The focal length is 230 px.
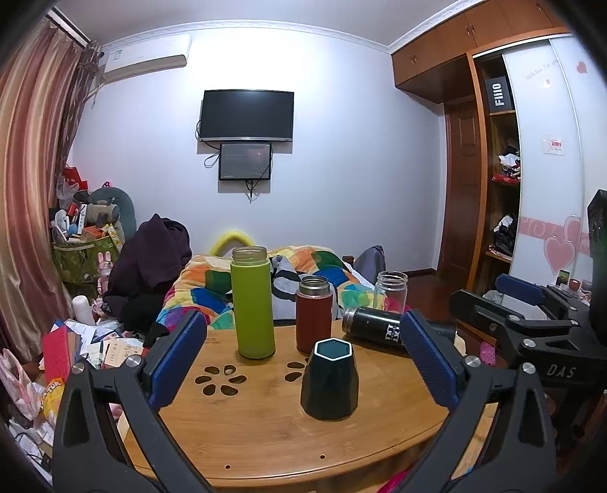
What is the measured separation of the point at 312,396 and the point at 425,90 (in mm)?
2713

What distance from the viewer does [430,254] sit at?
2.449 m

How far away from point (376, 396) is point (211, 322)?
0.540m

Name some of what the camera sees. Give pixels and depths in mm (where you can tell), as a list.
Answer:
- clear glass jar (391, 290)
- red flask (313, 315): 357 mm
- dark green faceted cup (329, 379): 221 mm
- tall green bottle (252, 303): 335 mm
- round wooden table (265, 425): 213 mm

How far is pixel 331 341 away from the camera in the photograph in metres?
0.259

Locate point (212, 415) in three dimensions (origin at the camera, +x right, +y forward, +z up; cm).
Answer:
(-11.5, 21.7, -21.2)

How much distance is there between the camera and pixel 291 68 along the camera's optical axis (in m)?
1.615

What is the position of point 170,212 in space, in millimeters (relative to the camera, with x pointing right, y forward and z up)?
(-1082, 1656, 270)

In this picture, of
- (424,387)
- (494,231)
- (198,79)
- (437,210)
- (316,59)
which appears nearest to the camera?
(424,387)

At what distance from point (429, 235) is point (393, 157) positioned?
983 mm

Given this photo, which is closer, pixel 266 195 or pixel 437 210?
pixel 266 195

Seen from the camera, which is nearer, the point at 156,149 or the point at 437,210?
the point at 156,149

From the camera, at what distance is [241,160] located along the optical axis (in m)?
1.661

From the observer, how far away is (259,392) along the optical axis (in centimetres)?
27.1

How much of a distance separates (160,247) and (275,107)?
1.390m

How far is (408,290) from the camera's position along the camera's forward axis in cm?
214.9

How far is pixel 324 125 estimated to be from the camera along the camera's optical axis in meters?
1.817

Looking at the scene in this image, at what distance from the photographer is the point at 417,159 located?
7.002 ft
